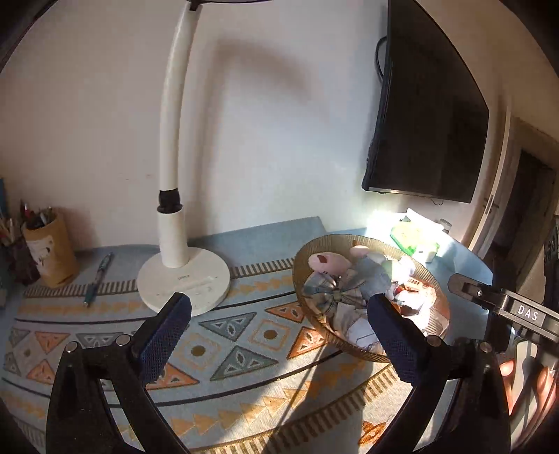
In camera coordinates, the patterned mat at (227, 346) has a depth of 25cm.
In camera coordinates, point (268, 285) has a depth of 36cm.
In camera coordinates, point (199, 108) has a depth of 30cm.
In camera coordinates, point (248, 408) has a depth of 18cm.
